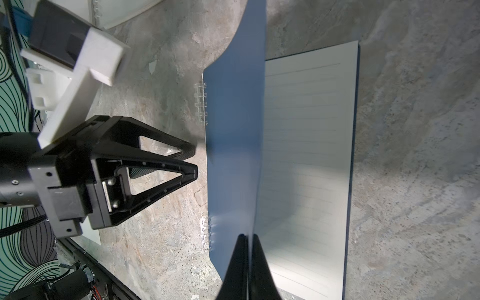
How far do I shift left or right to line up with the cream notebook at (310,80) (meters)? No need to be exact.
0.06 m right.
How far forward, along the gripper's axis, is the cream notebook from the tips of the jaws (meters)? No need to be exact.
0.09 m.
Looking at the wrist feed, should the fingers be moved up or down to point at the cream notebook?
Up.
